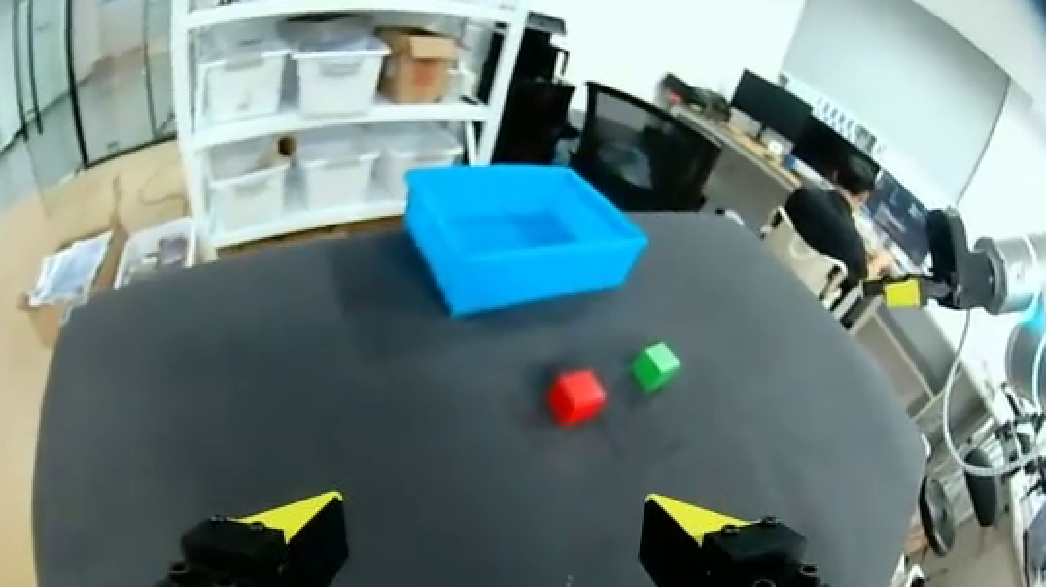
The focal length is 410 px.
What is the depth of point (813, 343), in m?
0.526
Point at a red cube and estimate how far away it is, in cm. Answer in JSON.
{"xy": [576, 395], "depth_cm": 31.1}
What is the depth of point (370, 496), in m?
0.254
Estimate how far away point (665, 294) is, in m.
0.488
